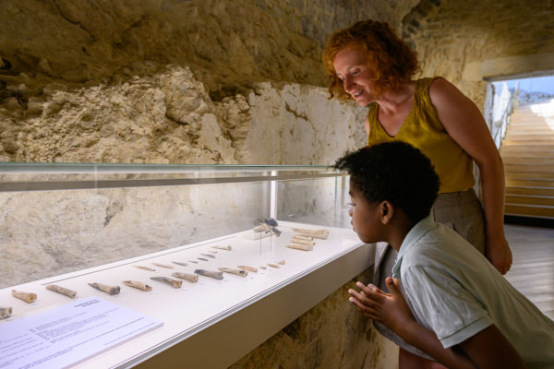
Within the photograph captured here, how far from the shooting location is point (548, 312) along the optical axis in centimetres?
343

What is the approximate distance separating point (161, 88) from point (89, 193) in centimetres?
137

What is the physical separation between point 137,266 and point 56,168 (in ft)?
2.32

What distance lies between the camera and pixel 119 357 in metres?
0.86

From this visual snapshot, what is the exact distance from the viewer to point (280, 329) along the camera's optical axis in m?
1.38

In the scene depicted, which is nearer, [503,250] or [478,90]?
[503,250]

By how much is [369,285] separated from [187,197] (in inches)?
33.2

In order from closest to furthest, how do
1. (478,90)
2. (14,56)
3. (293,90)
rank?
1. (14,56)
2. (293,90)
3. (478,90)

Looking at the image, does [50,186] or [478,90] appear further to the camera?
[478,90]

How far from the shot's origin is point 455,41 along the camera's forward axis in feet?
24.2

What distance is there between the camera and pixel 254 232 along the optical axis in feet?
6.73

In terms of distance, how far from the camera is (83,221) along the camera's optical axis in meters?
1.29

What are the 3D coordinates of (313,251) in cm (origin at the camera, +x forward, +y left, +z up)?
(191, -20, -36)

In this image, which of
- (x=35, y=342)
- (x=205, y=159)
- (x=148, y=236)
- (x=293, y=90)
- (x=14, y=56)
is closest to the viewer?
(x=35, y=342)

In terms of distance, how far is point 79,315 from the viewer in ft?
3.50

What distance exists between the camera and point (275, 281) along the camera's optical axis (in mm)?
1425

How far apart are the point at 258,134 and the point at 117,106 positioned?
4.14 ft

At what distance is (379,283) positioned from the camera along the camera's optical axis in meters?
1.95

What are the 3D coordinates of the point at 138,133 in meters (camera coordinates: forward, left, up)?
(2.25, 0.89, 0.33)

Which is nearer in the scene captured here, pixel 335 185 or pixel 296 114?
pixel 335 185

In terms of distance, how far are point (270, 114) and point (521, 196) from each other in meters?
8.85

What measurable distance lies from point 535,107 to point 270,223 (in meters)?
17.1

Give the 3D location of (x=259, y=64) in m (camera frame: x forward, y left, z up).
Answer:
(3.43, 0.17, 1.18)
